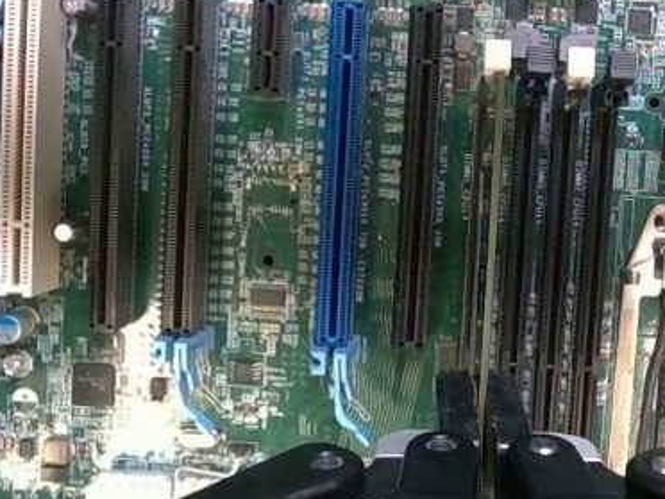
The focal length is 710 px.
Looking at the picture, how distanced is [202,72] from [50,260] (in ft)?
0.209

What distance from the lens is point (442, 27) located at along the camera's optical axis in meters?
0.177

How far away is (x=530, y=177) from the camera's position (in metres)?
0.182

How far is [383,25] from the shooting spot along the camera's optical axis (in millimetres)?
185

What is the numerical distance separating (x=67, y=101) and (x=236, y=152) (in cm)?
4.7

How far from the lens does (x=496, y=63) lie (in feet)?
0.538

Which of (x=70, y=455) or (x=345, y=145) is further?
(x=70, y=455)

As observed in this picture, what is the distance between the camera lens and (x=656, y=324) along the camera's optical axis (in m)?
0.184

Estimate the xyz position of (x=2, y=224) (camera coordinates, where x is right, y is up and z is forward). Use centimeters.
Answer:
(-8.2, 0.7, 18.7)

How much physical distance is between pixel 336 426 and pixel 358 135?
0.263ft

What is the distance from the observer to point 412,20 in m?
0.178

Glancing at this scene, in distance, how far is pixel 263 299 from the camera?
0.647 ft

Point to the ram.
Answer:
[488,247]

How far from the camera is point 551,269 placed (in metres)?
0.184

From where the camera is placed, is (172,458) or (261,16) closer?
(261,16)

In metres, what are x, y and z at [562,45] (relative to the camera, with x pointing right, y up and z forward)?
(0.060, 0.053, 0.176)
